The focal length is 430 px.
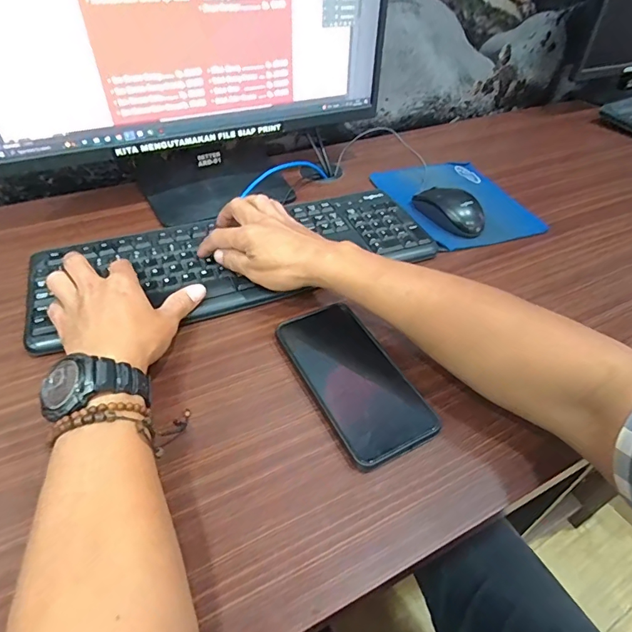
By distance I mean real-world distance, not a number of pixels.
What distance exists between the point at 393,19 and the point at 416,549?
2.445 feet

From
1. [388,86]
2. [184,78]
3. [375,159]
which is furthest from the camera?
[388,86]

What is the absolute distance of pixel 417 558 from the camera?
0.288 metres

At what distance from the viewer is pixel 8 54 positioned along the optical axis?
1.411 ft

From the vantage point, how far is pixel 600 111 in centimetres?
85.9

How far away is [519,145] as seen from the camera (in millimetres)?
823

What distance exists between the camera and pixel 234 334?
16.84 inches

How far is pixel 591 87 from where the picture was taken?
963mm

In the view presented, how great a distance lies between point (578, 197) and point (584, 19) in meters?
0.453

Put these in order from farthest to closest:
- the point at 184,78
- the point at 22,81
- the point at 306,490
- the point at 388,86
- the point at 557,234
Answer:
the point at 388,86, the point at 557,234, the point at 184,78, the point at 22,81, the point at 306,490

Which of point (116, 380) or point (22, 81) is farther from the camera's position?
point (22, 81)

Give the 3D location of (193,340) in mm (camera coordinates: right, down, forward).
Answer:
(-117, 24, 416)

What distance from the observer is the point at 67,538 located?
0.751ft

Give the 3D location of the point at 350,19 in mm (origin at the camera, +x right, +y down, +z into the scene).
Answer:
(43, -378, 547)

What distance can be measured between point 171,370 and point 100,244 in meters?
0.200

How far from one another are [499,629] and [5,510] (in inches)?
20.76

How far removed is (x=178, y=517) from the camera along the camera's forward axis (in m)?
0.303

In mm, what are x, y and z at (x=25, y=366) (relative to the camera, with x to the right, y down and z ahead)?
(-262, 45, 394)

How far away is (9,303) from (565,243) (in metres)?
0.658

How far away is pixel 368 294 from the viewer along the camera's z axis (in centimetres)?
36.8

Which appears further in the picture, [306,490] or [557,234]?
[557,234]

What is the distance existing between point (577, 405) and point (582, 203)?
1.607ft

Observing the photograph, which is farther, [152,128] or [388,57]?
[388,57]
